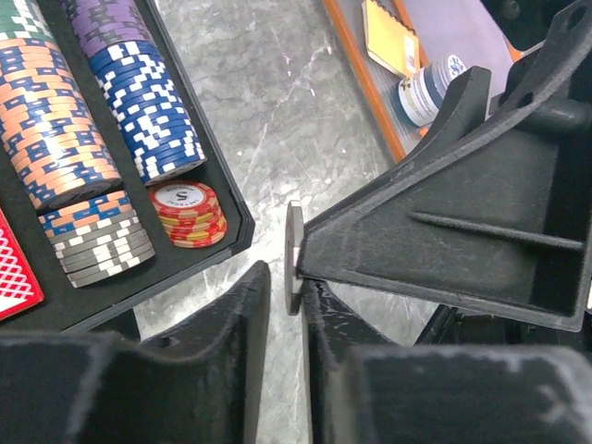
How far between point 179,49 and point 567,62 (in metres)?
0.27

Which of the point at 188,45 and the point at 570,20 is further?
the point at 188,45

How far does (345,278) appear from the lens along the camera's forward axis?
0.389 feet

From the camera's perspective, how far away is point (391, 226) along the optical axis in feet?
0.39

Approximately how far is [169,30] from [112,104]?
0.441 feet

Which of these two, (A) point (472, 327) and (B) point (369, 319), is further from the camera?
(A) point (472, 327)

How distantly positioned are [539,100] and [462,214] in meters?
0.04

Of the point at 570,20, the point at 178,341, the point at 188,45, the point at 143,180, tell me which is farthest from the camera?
the point at 188,45

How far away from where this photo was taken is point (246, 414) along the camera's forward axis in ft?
0.29

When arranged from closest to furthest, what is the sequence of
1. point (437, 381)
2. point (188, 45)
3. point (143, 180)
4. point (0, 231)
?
point (437, 381)
point (0, 231)
point (143, 180)
point (188, 45)

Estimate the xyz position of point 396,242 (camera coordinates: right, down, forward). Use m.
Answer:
(0.030, 0.006, 0.120)

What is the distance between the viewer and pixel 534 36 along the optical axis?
17.9 centimetres

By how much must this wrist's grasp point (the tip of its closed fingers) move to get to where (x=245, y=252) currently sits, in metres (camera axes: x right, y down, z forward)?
(-0.034, 0.005, 0.154)

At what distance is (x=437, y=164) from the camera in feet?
0.39

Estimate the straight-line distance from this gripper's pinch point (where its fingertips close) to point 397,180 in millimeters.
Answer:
55

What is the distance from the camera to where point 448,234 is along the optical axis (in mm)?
121

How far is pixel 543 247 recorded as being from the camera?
4.76 inches

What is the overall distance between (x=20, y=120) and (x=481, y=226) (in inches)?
7.15

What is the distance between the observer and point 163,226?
8.29 inches

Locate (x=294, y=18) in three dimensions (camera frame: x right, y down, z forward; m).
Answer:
(-0.001, -0.213, 0.419)

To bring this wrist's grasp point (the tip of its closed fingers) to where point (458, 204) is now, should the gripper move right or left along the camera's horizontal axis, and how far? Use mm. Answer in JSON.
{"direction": "right", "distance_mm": 54}

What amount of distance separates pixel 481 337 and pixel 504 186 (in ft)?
1.17

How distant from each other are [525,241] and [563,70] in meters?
0.05

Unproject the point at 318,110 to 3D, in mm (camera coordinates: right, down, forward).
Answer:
(23, -113, 407)

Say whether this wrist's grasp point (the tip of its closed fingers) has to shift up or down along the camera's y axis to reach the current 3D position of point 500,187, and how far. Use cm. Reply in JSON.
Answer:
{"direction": "up", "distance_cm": 2.9}

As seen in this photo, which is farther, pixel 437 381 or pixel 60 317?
pixel 60 317

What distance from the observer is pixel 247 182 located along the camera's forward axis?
322mm
